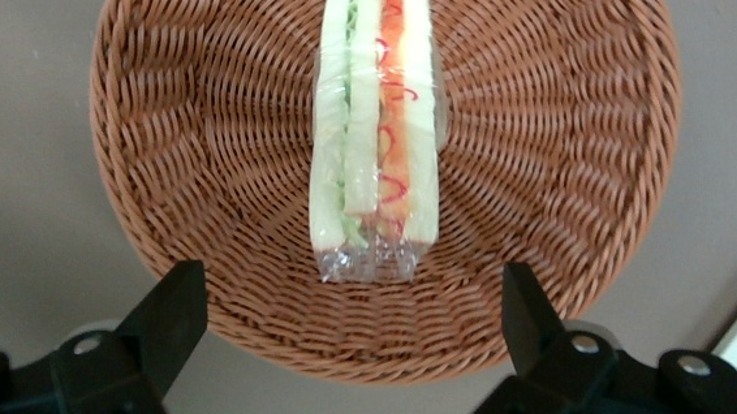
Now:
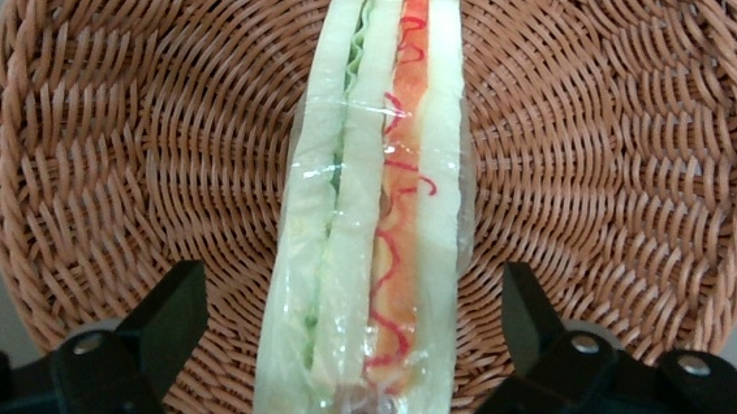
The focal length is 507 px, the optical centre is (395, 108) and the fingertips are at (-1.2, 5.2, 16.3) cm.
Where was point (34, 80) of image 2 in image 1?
[124, 66]
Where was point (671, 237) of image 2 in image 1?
[613, 132]
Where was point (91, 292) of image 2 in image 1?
[178, 225]
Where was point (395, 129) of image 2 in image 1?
[385, 61]
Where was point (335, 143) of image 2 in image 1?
[344, 74]
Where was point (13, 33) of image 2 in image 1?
[109, 32]
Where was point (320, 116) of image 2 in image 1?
[332, 59]
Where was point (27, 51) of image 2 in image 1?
[120, 45]
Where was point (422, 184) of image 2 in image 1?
[407, 93]
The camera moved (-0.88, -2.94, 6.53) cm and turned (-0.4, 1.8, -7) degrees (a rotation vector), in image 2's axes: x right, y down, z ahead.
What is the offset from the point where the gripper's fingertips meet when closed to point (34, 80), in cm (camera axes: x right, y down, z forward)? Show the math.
Match in image 1: (124, 66)
Lens distortion: small
Corrected for the turn = (124, 66) rotated by (0.4, -1.8, 7) degrees = (111, 27)
Disparity in x = 111 - 34 = 77 px
Pixels from centre = 111 - 395 = -284 px
Depth = (focal length * move right - pixels from centre * move ahead) / disparity = (507 * (-0.88) - (-284) * 6.53) / 77 = (-446.16 - (-1854.52)) / 77 = 1408.36 / 77 = 18.3 cm
Right of the camera = (x - centre x) * depth / focal length = (34 - 395) * 18.3 / 507 = -13.0 cm
Down from the camera = (y - centre y) * depth / focal length = (80 - 108) * 18.3 / 507 = -1.0 cm
From the fingertips = (right, down, depth) - fingertips = (-13.0, -1.0, 18.3) - (-1.2, 5.2, 16.3) = (-11.8, -6.2, 2.0) cm
Would the fingertips close on that exact spot? no
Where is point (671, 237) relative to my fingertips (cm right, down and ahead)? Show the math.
Match in image 1: (613, 132)
Lens distortion: small
Corrected for the turn = (613, 132) rotated by (0.4, -1.8, 7) degrees = (590, 153)
Disparity in y = 153 - 237 = -84 px
Pixels from centre = 153 - 108 = 45 px
Depth = (focal length * move down - pixels from centre * move ahead) / disparity = (507 * (-2.94) - 45 * 6.53) / (-84) = (-1490.58 - 293.85) / (-84) = -1784.43 / (-84) = 21.2 cm
Right of the camera = (x - centre x) * depth / focal length = (671 - 395) * 21.2 / 507 = 11.5 cm
Down from the camera = (y - centre y) * depth / focal length = (237 - 108) * 21.2 / 507 = 5.4 cm
From the fingertips = (right, down, depth) - fingertips = (11.5, 5.4, 21.2) - (-1.2, 5.2, 16.3) = (12.7, 0.2, 4.9) cm
Would the fingertips close on that exact spot? no
